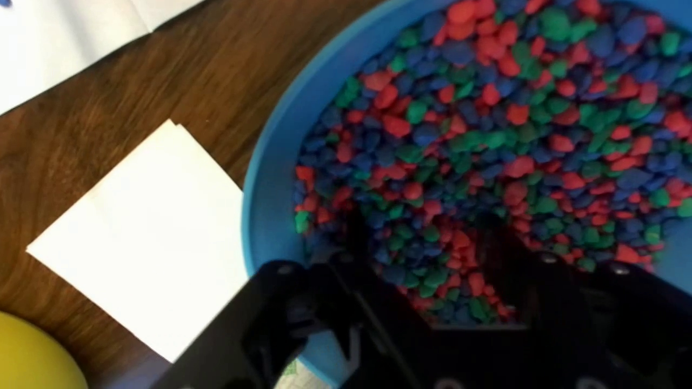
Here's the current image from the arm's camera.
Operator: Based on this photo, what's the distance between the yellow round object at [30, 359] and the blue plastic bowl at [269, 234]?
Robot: 18.2cm.
